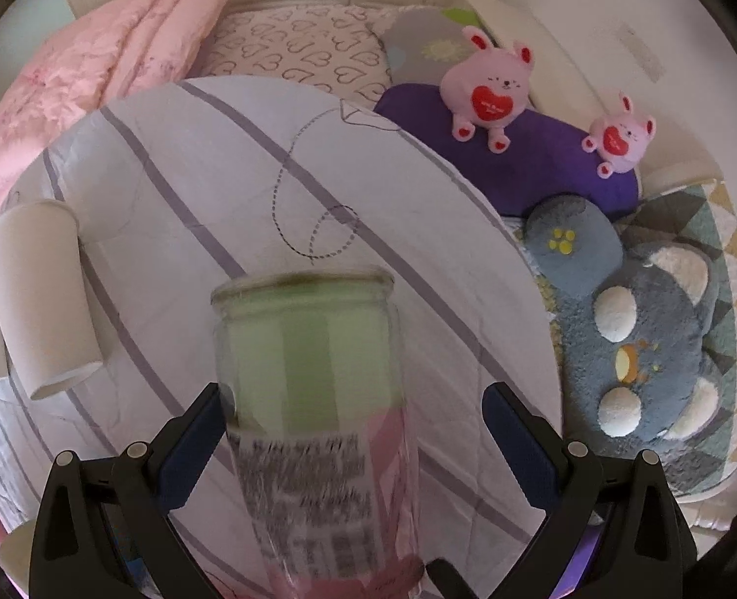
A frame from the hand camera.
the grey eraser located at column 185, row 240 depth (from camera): grey eraser not visible
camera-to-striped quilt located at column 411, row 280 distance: 14.9 centimeters
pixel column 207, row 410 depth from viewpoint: 8.5 centimeters
